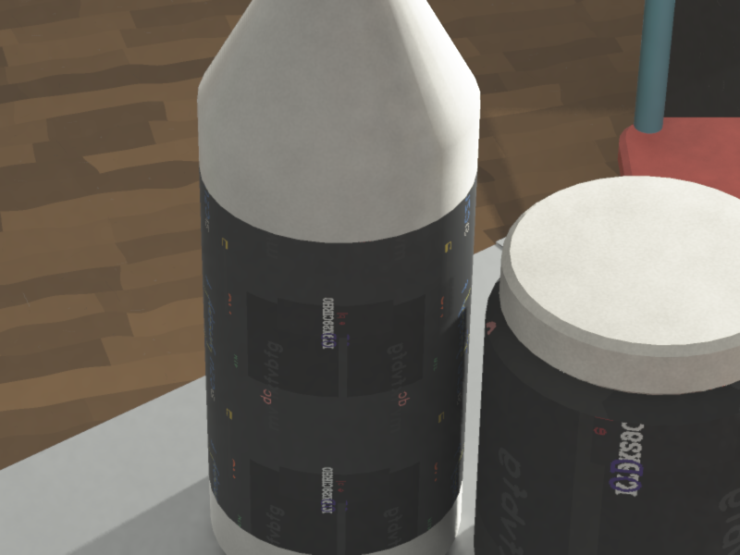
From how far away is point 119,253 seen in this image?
10.040 feet

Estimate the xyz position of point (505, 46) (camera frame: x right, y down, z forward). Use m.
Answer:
(0.183, -0.311, 3.449)

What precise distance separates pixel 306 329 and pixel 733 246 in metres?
0.106

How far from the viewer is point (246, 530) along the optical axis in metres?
0.669

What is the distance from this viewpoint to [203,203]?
62.6 cm

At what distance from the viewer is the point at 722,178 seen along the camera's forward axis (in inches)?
94.20

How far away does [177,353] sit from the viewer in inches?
114.51

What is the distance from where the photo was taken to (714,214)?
636 mm

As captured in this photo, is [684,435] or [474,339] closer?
[684,435]

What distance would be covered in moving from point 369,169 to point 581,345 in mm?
64

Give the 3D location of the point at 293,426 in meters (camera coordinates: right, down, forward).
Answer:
(-0.019, 0.037, 0.638)

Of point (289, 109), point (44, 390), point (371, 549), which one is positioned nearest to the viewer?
point (289, 109)

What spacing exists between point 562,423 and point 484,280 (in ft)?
0.582

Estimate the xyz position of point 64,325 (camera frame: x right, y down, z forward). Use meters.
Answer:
(-0.352, 0.055, 2.948)

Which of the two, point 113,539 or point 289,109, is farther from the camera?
point 113,539

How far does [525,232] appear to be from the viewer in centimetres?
62.8

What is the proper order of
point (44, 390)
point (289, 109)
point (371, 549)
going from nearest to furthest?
point (289, 109) < point (371, 549) < point (44, 390)

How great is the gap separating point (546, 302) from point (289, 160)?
0.070m

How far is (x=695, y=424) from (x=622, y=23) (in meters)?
2.936

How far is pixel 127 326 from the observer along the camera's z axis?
9.673ft

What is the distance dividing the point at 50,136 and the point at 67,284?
317 mm

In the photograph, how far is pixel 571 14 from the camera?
351.9cm

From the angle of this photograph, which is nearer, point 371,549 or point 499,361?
point 499,361
